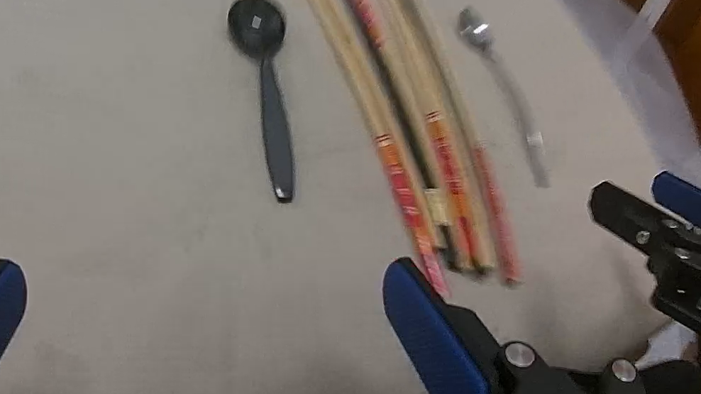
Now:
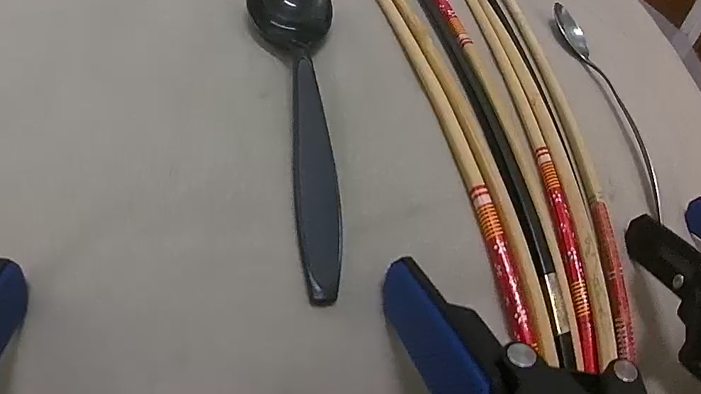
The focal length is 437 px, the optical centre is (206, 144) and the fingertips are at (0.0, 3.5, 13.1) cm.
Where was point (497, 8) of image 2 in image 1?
[412, 15]
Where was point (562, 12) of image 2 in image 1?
[472, 13]
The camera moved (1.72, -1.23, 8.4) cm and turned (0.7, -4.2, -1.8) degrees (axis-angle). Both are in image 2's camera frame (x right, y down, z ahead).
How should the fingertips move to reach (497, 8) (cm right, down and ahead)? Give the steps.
Same point in image 1: (412, 15)
Lens distortion: too large to triangulate
Depth ~ 18.4 cm
Right of the camera ~ 15.2 cm
Down from the camera ~ -7.2 cm
Offset = (right, down, depth) - fingertips = (15.2, -7.2, 18.4) - (0.0, 3.5, 13.1) = (15.2, -10.7, 5.3) cm
Would the fingertips close on that exact spot? no
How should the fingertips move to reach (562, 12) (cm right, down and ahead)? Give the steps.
Same point in image 1: (472, 13)
Lens distortion: too large to triangulate
Depth ~ 18.1 cm
Right of the camera ~ 20.7 cm
Down from the camera ~ -7.7 cm
Offset = (right, down, depth) - fingertips = (20.7, -7.7, 18.1) - (0.0, 3.5, 13.1) = (20.7, -11.2, 5.0) cm
Would the fingertips close on that exact spot? no
